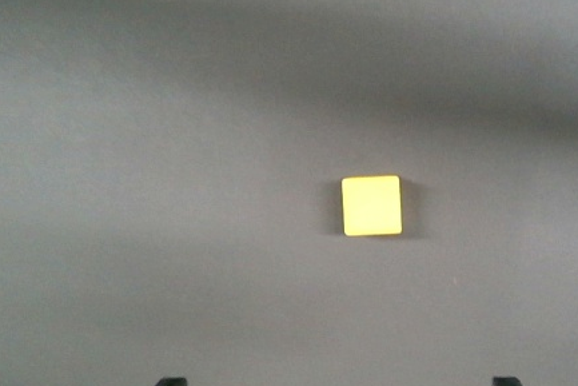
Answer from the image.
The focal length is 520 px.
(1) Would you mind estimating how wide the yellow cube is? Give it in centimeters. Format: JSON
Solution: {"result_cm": 4.9}
